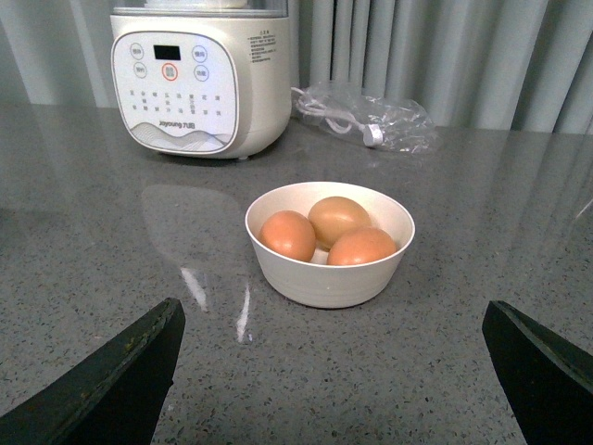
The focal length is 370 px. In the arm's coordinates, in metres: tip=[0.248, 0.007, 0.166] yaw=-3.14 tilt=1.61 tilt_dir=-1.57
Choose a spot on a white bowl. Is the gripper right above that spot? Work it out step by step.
White bowl: pixel (329, 279)
Spot straight below the gripper: below the image
Offset right in the image ≈ 0.009 m
Offset up in the image ≈ 0.104 m
Image right, in the arm's axes = (cos(yaw), sin(yaw)) = (cos(-3.14), sin(-3.14)) = (-1.000, -0.002)
Image up, in the arm's axes = (-sin(yaw), cos(yaw)) = (0.002, -1.000)
Move = offset right × image right + offset up × image up = 0.009 × (-1.000, -0.002) + 0.104 × (0.002, -1.000) = (-0.009, -0.104) m
New position = tip + move = (0.248, 0.007) + (-0.009, -0.104) = (0.239, -0.097) m
Distance to move = √((-0.009)² + (-0.104)²) = 0.104 m
Lined up (within 0.02 m)? 0.104 ≥ 0.02, so no
